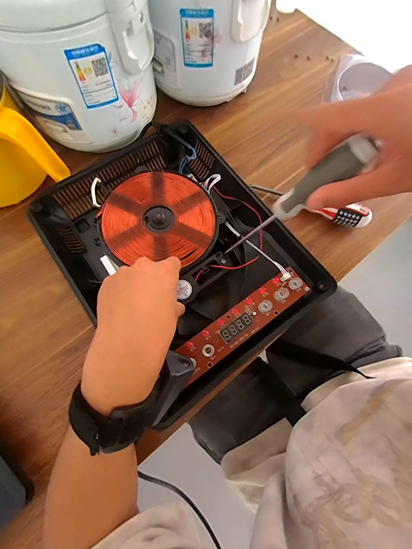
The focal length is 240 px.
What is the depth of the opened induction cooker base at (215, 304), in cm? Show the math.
Edge pixels: (116, 155), (252, 361)
Actual span ≈ 34.3 cm
Span in pixels = √((252 − 116)² + (361 − 155)²) = 247 px
Depth = focal length × actual span ÷ span in pixels = 240 × 34.3 ÷ 247 = 33.3 cm
